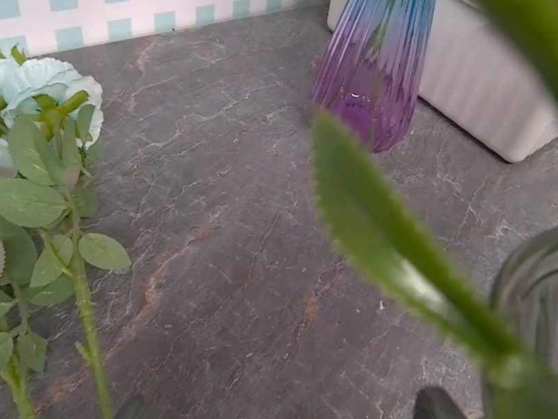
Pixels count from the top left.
Given the spot at pixel [487, 405] and the spot at pixel [319, 281], return the one closer to the camera.

the spot at pixel [487, 405]

Based on this photo, what's the distance between the spot at pixel [325, 137] and the spot at pixel [319, 281]?

roughly 26.2 centimeters

From where this photo was taken, how far away is the spot at pixel [164, 8]?

roughly 57.7 centimeters

